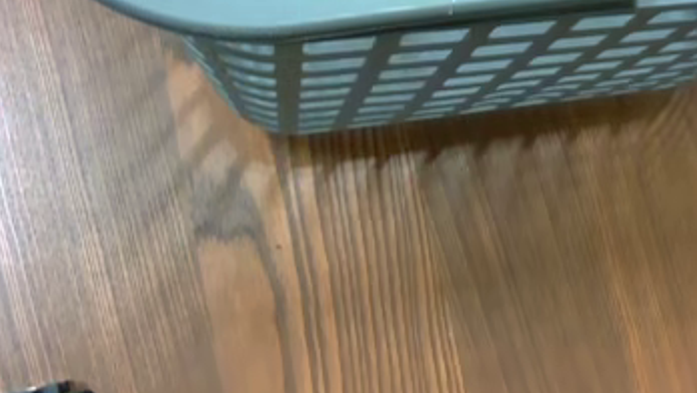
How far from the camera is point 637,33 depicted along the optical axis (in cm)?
26.5

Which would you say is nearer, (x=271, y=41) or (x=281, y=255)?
(x=271, y=41)

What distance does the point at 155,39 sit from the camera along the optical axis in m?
0.455

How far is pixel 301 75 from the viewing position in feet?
0.888

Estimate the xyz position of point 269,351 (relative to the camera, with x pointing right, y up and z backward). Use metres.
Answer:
(-0.049, -0.099, -0.423)

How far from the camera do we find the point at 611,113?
18.91 inches

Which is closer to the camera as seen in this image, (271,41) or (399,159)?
(271,41)

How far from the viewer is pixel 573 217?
1.511 feet

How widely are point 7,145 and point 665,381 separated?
0.470 m

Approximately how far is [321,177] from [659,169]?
0.850ft

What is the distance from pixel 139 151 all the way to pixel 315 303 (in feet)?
0.492

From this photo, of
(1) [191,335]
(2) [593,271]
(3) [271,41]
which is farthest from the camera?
(2) [593,271]

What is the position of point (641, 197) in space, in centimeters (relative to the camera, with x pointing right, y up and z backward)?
(22.3, -0.1, -46.9)

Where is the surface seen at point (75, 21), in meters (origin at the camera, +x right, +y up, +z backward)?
(-0.177, 0.115, -0.452)

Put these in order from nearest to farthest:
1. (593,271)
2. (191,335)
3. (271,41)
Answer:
(271,41), (191,335), (593,271)

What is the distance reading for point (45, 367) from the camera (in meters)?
0.411

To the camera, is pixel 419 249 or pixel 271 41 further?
pixel 419 249

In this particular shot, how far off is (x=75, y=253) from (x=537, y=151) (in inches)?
12.46

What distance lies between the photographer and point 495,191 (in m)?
0.458

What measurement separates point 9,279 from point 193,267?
0.345ft

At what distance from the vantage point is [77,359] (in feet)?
1.356

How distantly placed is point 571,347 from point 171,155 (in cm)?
30.2

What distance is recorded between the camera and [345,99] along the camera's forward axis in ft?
1.088
